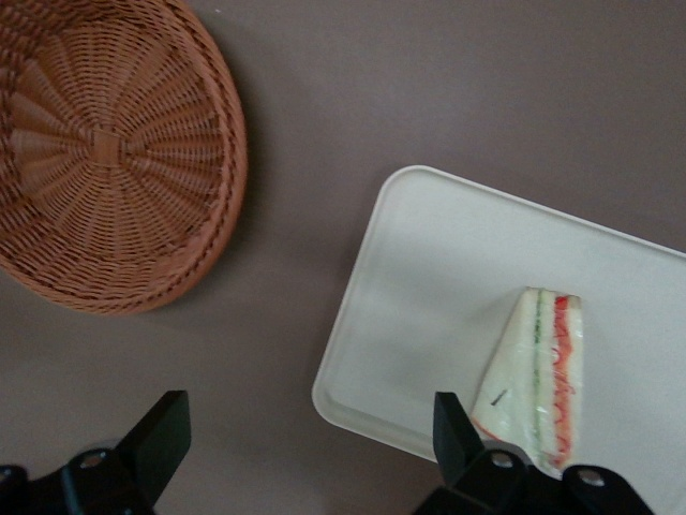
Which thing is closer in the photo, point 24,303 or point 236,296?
point 236,296

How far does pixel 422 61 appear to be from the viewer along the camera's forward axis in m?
0.34

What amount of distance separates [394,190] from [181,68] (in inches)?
8.34

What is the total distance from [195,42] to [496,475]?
0.34m

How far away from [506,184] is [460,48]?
11.7 cm

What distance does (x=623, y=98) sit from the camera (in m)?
0.33

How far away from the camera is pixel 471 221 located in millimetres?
364

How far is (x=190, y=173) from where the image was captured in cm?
37.7

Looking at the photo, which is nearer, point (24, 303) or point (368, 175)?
point (368, 175)

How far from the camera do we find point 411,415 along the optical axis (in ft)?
1.36

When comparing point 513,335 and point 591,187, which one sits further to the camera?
point 513,335

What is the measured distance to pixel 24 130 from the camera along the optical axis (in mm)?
393

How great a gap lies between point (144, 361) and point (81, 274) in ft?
0.37

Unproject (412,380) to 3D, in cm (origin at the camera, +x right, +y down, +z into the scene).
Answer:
(6.5, 11.4, 40.5)

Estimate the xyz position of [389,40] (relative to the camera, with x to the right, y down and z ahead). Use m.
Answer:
(0.036, -0.184, 0.342)

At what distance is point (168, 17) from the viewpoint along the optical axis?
307 mm

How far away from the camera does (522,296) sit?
0.37 m
